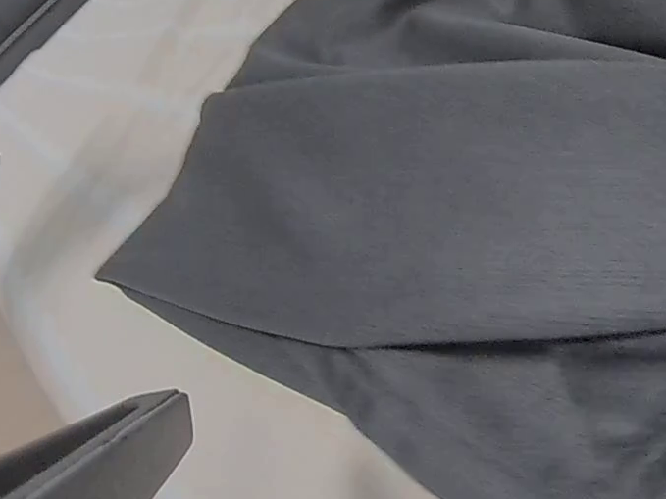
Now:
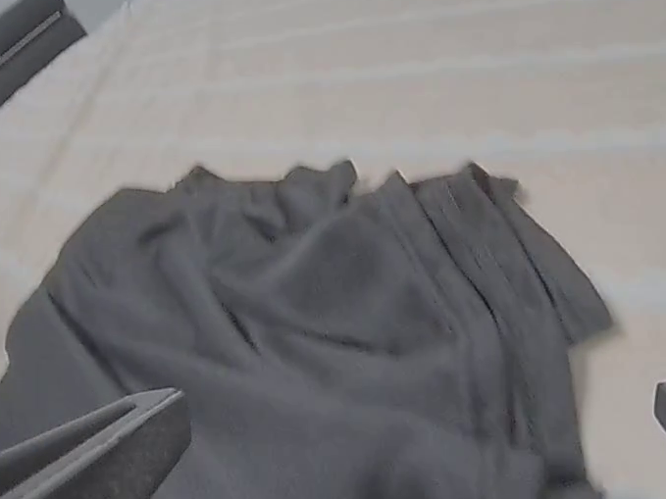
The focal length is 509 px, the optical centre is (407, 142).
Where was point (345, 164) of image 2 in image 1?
out of view
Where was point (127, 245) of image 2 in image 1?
[361, 19]
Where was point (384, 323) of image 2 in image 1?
out of view
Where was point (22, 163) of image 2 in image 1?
[146, 18]
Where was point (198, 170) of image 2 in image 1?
out of view
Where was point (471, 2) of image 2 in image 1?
out of view
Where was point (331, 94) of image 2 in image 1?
out of view
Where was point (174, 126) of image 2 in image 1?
out of view
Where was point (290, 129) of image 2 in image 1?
out of view
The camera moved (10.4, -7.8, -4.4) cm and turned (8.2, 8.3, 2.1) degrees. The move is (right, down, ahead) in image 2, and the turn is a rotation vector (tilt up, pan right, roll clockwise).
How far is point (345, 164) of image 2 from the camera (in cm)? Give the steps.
Match in image 1: out of view, so can't triangulate
Depth ≈ 27.4 cm
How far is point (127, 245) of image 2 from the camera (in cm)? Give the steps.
Match in image 1: (361, 19)
Lens distortion: too large to triangulate
Depth ≈ 26.0 cm
